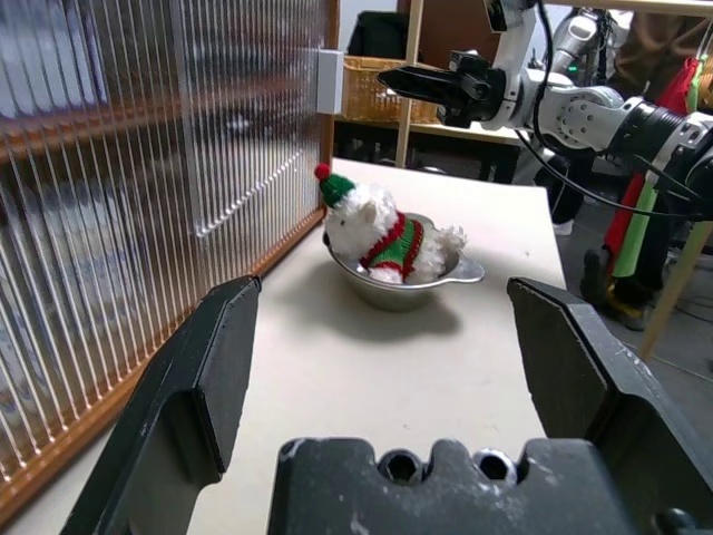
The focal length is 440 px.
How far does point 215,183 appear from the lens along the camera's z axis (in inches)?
12.60

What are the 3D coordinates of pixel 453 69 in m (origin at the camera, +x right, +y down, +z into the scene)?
(0.097, -0.196, 0.430)

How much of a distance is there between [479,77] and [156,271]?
0.337 metres

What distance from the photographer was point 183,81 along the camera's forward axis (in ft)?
0.881

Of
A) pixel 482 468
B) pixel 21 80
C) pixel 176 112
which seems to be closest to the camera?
pixel 482 468

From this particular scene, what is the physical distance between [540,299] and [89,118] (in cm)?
22.4

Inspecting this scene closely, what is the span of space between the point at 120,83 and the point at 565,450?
256 mm

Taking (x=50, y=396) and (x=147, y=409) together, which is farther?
(x=50, y=396)

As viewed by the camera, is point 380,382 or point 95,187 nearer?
point 95,187

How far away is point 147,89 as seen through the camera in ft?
0.801

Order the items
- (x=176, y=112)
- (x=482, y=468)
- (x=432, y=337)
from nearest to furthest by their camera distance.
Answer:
(x=482, y=468)
(x=176, y=112)
(x=432, y=337)

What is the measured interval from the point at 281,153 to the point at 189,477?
1.202 feet

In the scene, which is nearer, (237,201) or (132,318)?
(132,318)

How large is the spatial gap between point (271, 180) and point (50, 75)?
216mm

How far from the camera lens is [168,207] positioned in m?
0.279

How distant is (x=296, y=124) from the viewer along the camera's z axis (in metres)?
0.425

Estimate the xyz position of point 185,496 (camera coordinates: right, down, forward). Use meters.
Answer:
(-0.028, 0.037, 0.071)

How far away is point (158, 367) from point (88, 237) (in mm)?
191

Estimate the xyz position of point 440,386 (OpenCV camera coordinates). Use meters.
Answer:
(0.059, 0.081, 0.304)

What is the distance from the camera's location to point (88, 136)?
215 mm

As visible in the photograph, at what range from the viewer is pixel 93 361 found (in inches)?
9.72

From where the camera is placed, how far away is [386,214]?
14.77 inches

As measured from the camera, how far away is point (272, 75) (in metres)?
0.366
